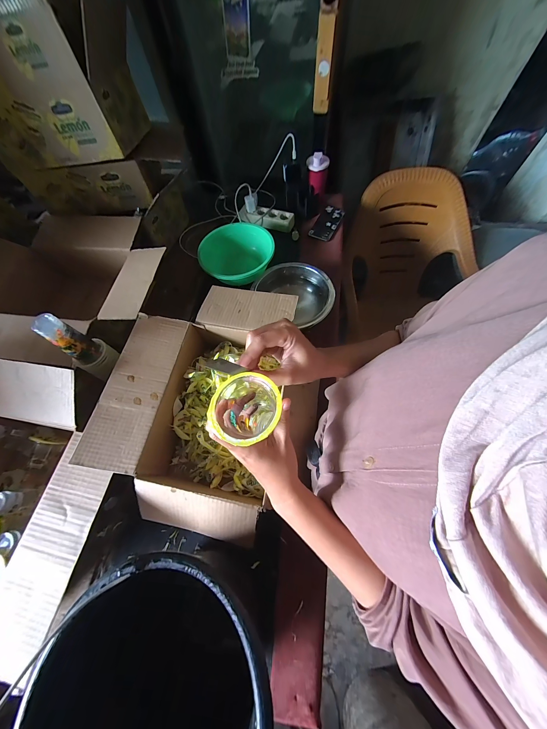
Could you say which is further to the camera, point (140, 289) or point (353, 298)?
point (353, 298)

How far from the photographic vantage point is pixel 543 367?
5.76 inches

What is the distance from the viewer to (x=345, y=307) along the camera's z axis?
1.23 metres

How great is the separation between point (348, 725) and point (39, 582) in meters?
1.07

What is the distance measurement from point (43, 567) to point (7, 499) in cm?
16.1

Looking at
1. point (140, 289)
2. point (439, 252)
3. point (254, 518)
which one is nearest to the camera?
point (254, 518)

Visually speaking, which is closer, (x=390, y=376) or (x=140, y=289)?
(x=390, y=376)

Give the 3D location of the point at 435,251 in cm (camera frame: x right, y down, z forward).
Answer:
(74.0, -51.9, 110.6)

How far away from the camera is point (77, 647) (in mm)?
344

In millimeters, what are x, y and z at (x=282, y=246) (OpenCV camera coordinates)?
(32, -424, 870)

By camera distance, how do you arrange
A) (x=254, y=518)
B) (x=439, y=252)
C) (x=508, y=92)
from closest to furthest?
(x=254, y=518), (x=439, y=252), (x=508, y=92)

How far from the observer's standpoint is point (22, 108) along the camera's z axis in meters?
0.55

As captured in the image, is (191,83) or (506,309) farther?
(191,83)

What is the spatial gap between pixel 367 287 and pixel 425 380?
3.662 ft

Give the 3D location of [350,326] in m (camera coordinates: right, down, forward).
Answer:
(0.405, -0.198, 1.269)

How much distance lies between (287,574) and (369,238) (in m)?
1.22

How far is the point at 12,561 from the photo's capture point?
0.40 m

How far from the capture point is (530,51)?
113.9 centimetres

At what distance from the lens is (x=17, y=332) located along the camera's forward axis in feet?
1.90

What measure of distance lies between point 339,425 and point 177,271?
2.349 ft

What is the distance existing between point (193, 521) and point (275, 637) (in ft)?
0.78

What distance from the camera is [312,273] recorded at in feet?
2.27

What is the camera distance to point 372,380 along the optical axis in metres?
0.27
